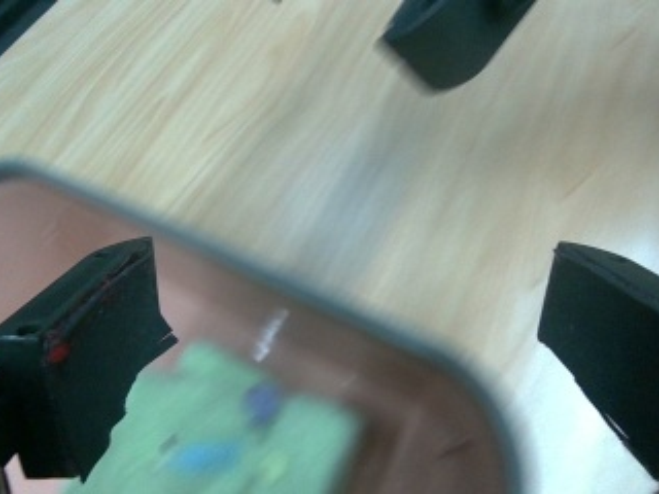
Input: Give me the difference in range between the surface at (309, 25) and the surface at (334, 394), the first being farther.
Output: 130 mm
Input: What distance is the surface at (565, 202) from the camera at?
Output: 254 mm
Input: Can you measure the surface at (291, 443) to the surface at (309, 25)?
Output: 307 mm
